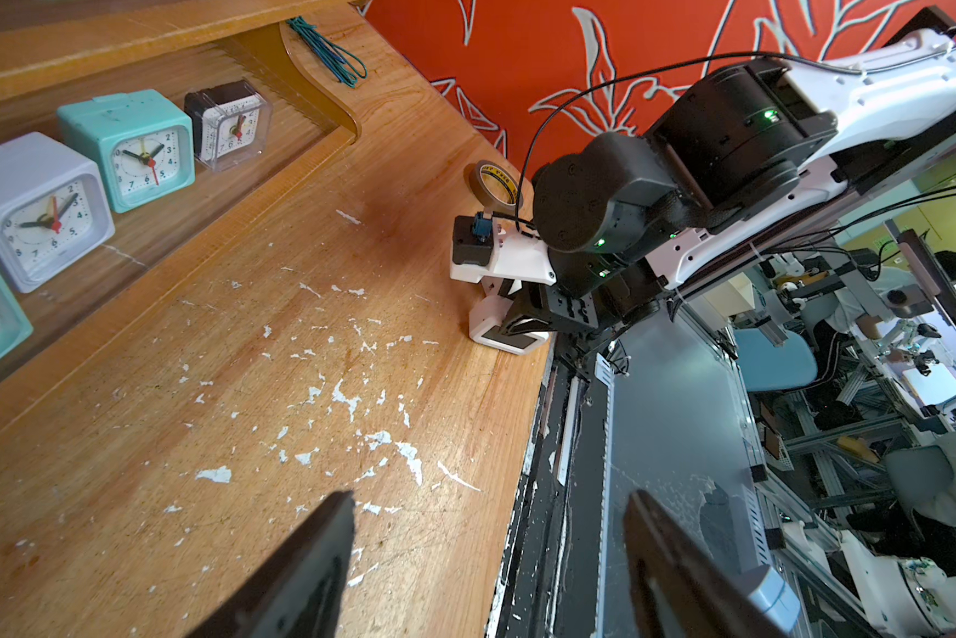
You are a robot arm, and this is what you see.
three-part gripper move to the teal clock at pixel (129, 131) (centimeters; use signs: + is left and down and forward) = (22, -7, 19)
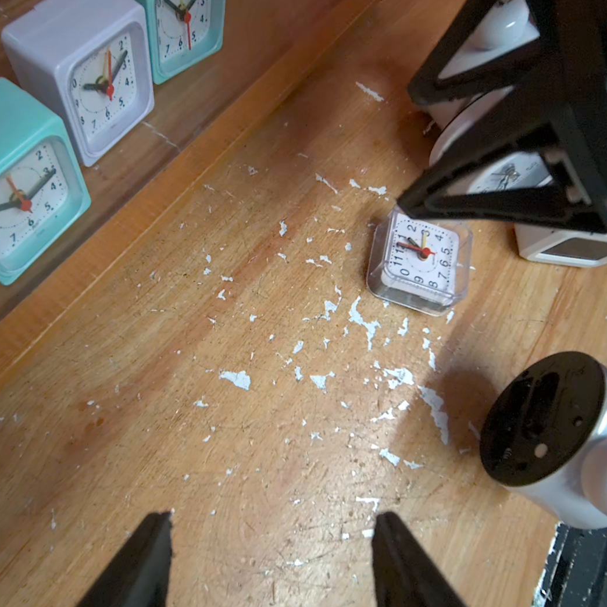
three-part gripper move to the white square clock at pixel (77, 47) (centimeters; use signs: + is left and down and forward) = (8, -11, 14)
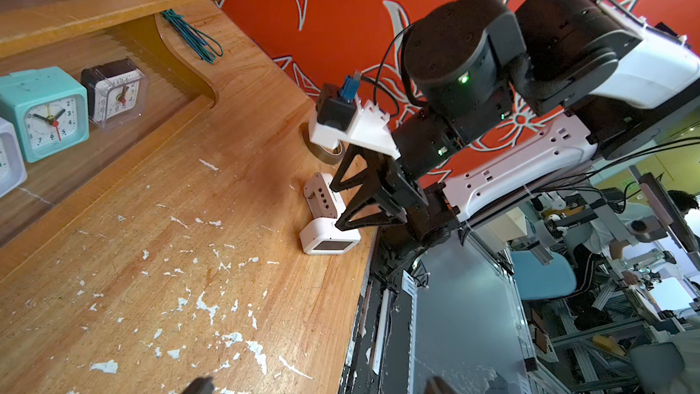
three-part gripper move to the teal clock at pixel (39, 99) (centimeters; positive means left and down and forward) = (22, -7, 19)
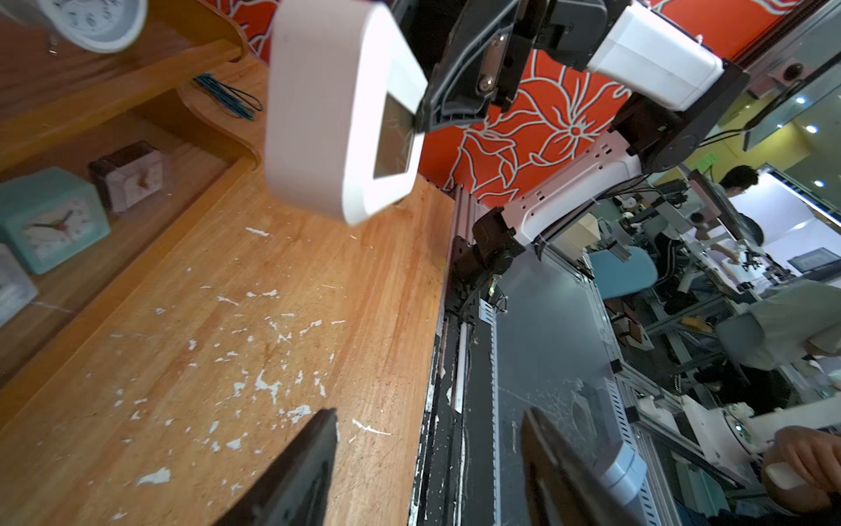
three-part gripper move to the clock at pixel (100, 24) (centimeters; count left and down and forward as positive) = (25, -13, 21)
